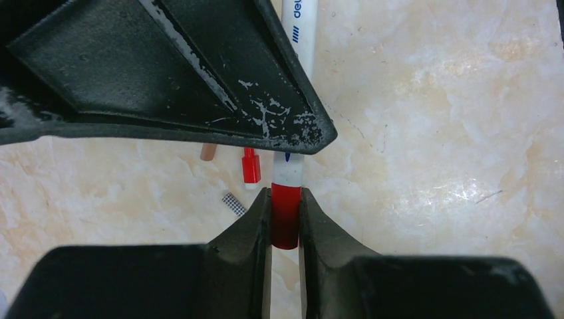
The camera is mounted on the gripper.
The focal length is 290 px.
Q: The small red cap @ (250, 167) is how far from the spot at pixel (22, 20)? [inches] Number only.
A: 7.8
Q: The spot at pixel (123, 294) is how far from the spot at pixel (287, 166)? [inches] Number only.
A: 3.4
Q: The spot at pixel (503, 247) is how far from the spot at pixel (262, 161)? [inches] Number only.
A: 8.3
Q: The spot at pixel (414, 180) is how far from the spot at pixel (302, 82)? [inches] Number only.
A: 7.0
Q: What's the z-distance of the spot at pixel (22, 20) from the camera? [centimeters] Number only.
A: 6.1
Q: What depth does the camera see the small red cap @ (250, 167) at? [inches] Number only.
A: 10.0
